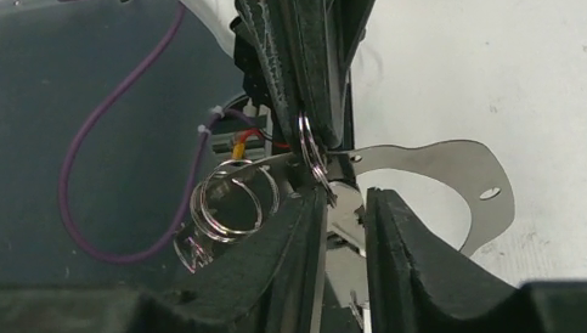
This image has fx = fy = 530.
Would you say the spot at pixel <74, 259> is behind the spot at pixel <43, 127>, depth-wise, from the camera's view?
a. No b. Yes
a
Would you say the spot at pixel <238, 45> is behind the spot at pixel <69, 278>, depth-wise, from the camera's view?
a. Yes b. No
b
How far off is the spot at pixel <419, 45> from whoever took this picture?
a. 124.7 cm b. 37.4 cm c. 83.4 cm d. 55.8 cm
d
the depth at the spot at pixel <84, 173>?
a. 16.7 cm b. 31.4 cm c. 59.0 cm d. 8.9 cm
c
Check whether the distance from the camera to the spot at pixel <90, 176> is below 100 cm.
a. No b. Yes
b
Distance of the spot at pixel <43, 127> relative to the spot at pixel <238, 45>?
a. 32.8 cm b. 126.1 cm c. 64.3 cm
a
